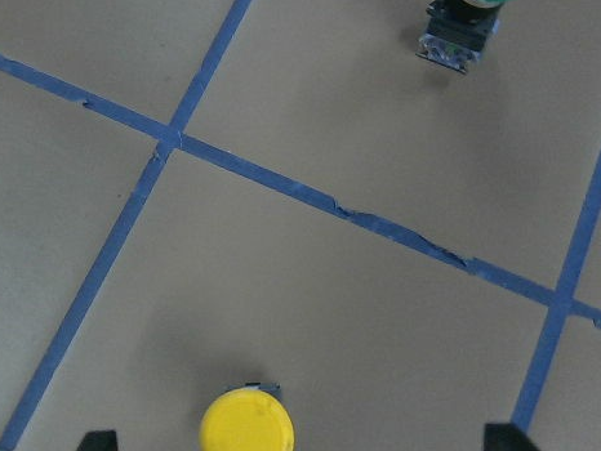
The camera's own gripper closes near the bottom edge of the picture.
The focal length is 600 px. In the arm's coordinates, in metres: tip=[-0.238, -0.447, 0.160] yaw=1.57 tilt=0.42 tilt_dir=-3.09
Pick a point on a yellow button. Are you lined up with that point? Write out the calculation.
Yellow button: pixel (245, 437)
Where the gripper would land: (290, 433)
Error right in the image ≈ -0.018 m
Error up in the image ≈ -0.001 m
Image right, in the arm's axes = (cos(yaw), sin(yaw)) = (cos(1.57), sin(1.57)) = (0.001, 1.000)
Image up, in the arm's axes = (-sin(yaw), cos(yaw)) = (-1.000, 0.001)
Move = error right × image right + error up × image up = -0.018 × (0.001, 1.000) + (-0.001) × (-1.000, 0.001) = (0.001, -0.018) m
Target = tip + move = (-0.238, -0.447) + (0.001, -0.018) = (-0.237, -0.465) m
Distance to move = √(0.001² + (-0.018)²) = 0.018 m
Lined up (within 0.02 m)? 0.018 < 0.02, so yes
